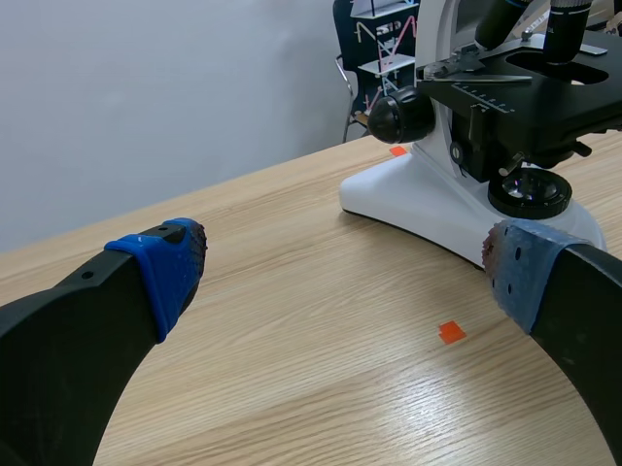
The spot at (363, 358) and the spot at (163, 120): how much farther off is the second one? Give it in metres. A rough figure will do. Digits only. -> 0.9
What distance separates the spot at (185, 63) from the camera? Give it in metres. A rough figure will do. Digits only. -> 1.2
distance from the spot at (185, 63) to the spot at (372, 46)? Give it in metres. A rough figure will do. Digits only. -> 0.6
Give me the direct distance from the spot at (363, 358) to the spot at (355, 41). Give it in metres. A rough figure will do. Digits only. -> 1.2
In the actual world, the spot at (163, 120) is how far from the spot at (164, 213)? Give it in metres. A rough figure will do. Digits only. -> 0.8
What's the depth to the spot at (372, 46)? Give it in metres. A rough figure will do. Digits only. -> 1.3
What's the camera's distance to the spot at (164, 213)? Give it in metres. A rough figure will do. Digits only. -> 0.6
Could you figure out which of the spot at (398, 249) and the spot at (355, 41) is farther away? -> spot at (355, 41)
